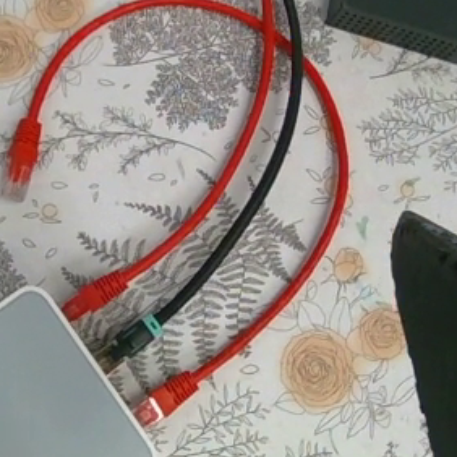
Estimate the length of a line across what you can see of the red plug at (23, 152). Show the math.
Physical size: about 4.2 cm
Opposite edges: (14, 199), (30, 118)
Size in the image = sqrt((30 - 14)^2 + (199 - 118)^2) = 83 px
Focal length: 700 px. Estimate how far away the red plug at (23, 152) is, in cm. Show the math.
Depth = focal length * physical size / size in the image = 700 * 4.2 / 83 = 35.4 cm
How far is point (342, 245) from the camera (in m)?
0.38
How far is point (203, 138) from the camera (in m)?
0.38
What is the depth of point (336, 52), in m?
0.41
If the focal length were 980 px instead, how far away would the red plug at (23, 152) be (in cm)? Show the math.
Depth = focal length * physical size / size in the image = 980 * 4.2 / 83 = 49.6 cm
